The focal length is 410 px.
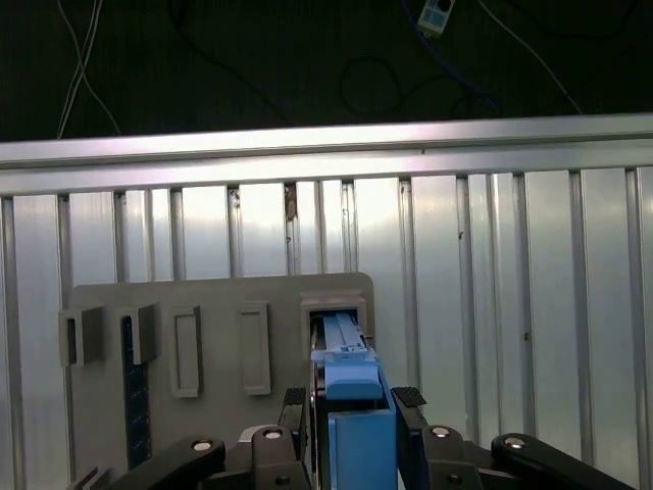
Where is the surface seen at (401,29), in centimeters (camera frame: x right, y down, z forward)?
(20.9, -59.6, 108.7)

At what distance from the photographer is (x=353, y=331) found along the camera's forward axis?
189 millimetres

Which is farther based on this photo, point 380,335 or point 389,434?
point 380,335

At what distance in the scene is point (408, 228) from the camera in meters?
0.28

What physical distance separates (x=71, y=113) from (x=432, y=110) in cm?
98.4

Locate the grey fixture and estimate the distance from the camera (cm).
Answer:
[214,338], 26.9 cm

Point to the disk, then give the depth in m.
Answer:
(352, 383), 0.128 m

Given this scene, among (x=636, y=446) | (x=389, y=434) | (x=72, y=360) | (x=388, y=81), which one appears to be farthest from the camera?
(x=388, y=81)

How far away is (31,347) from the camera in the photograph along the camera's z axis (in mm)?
279

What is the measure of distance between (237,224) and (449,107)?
97.3 centimetres

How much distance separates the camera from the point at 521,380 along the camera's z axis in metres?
0.28

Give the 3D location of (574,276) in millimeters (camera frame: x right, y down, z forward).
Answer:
(174, 19, 279)

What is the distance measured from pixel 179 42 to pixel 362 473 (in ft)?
4.05

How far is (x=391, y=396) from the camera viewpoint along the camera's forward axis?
0.13 m

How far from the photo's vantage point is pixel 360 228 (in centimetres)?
27.9

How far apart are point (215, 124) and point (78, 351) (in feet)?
3.12

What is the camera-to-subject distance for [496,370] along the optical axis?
0.28 meters

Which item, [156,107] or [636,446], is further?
[156,107]

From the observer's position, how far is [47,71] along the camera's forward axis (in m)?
1.10
